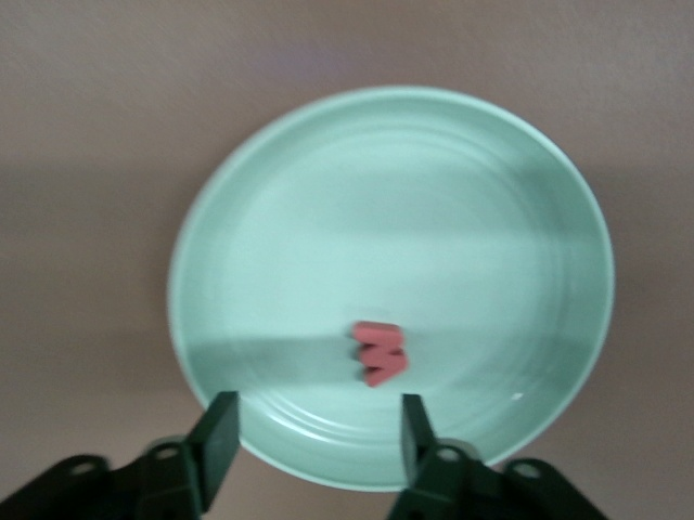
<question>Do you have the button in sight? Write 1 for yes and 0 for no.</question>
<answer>0</answer>
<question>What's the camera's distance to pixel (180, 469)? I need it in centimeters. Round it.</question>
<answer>11 centimeters</answer>
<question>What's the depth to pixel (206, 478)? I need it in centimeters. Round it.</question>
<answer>12 centimeters</answer>
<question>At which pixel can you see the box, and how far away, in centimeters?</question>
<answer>no box in view</answer>
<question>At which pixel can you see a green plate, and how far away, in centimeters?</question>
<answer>(282, 196), 18 centimeters</answer>
